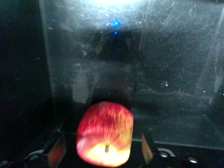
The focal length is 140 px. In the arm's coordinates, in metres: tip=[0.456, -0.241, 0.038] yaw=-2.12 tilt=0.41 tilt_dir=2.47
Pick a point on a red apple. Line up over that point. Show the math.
Red apple: at (105, 138)
Going straight down, the gripper lands at: (104, 136)
Gap right in the image: about 0.002 m
Gap up in the image: about 0.013 m
Image right, in the arm's axes = (cos(yaw), sin(yaw)) = (cos(-2.12), sin(-2.12)) = (-0.522, -0.853)
Image up, in the arm's axes = (-sin(yaw), cos(yaw)) = (0.853, -0.522)
Move = gap right * image right + gap up * image up = 0.002 * (-0.522, -0.853) + 0.013 * (0.853, -0.522) = (0.010, -0.008) m
Target = tip + move = (0.456, -0.241) + (0.010, -0.008) = (0.466, -0.249) m
Length of the move = sqrt(0.010^2 + (-0.008)^2) = 0.013 m
Lined up before the move (within 0.02 m)? 0.013 < 0.02, so yes
